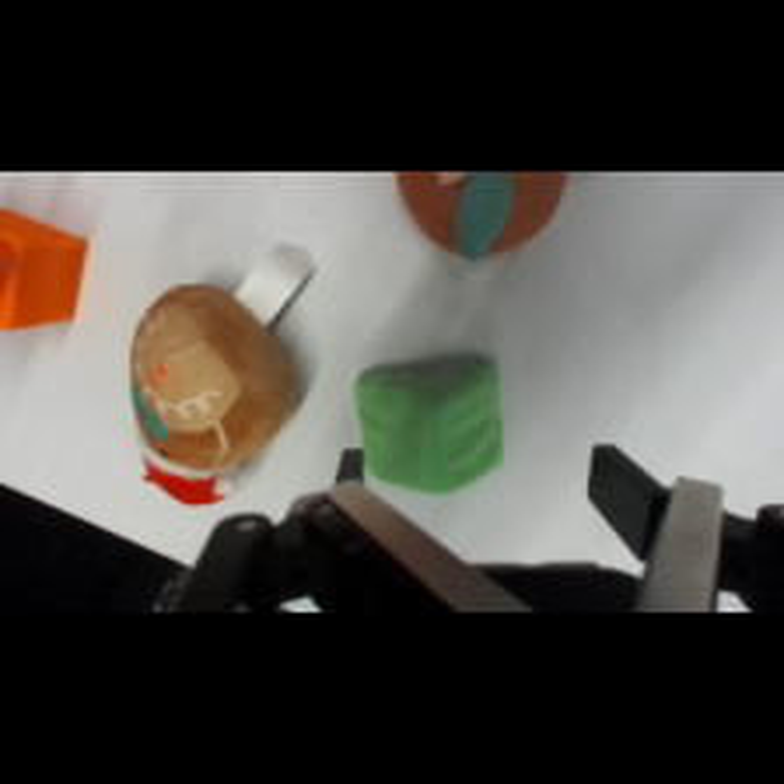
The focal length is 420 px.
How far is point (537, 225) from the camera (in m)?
0.211
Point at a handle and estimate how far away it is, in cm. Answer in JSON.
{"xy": [278, 285], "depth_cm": 25.3}
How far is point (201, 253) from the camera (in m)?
0.272
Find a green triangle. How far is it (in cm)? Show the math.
Position in the image: (428, 421)
Edges: (361, 436), (499, 416)
Span in the image = sqrt((499 - 361)^2 + (436 - 416)^2) = 139 px
Actual span ≈ 9.2 cm
Distance from the camera = focal length * actual span / span in the image = 420 * 9.2 / 139 = 27.8 cm
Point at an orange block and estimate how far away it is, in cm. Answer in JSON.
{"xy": [40, 267], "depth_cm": 24.5}
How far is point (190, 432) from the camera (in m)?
0.224
